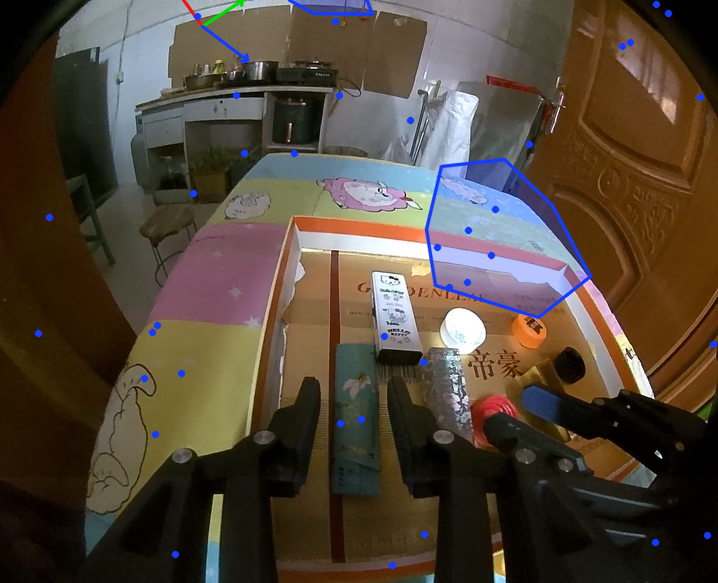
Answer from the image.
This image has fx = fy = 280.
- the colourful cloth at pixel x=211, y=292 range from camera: 7.1 inches
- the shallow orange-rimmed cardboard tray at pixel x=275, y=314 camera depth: 6.0 inches
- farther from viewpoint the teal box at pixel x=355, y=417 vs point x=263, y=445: the teal box at pixel x=355, y=417
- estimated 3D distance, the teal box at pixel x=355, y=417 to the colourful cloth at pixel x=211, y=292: 5.3 inches
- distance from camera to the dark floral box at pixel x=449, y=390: 5.2 inches
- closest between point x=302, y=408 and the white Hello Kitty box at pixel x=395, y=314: point x=302, y=408
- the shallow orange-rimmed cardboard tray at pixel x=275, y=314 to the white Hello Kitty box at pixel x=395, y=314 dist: 2.8 inches
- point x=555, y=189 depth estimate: 26.5 inches
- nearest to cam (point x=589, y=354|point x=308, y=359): point x=308, y=359
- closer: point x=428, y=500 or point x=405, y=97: point x=428, y=500
